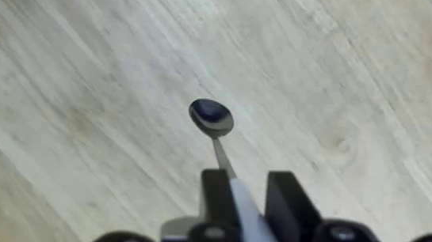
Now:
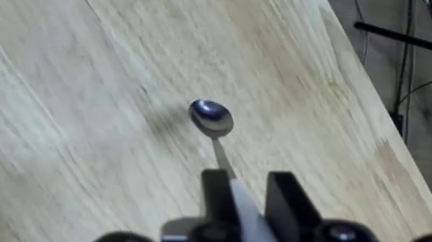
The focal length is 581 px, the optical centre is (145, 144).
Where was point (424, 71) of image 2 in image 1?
out of view
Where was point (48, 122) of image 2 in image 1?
[214, 3]
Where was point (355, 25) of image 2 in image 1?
out of view
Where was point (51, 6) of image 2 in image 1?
out of view
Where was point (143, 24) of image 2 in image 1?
out of view
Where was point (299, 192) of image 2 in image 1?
on the gripper
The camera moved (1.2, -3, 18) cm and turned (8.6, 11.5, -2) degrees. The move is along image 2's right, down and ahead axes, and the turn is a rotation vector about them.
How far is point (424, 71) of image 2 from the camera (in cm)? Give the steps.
Same point in image 1: out of view, so can't triangulate
Depth by eye ≈ 135.9 cm
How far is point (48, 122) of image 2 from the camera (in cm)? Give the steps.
Same point in image 1: (214, 3)
Lens distortion: small
Corrected for the turn = (214, 3) rotated by (-8.6, -11.5, 2) degrees = (100, 94)
Shift in x = 100 - 48 = 52 px
Pixels from centre = 100 - 145 = -45 px
Depth = (focal length · move right - pixels from centre · move ahead) / shift = (581 · 1.2 - (-45) · 18) / 52 = (697.2 - (-810)) / 52 = 1507.2 / 52 = 29.0 cm
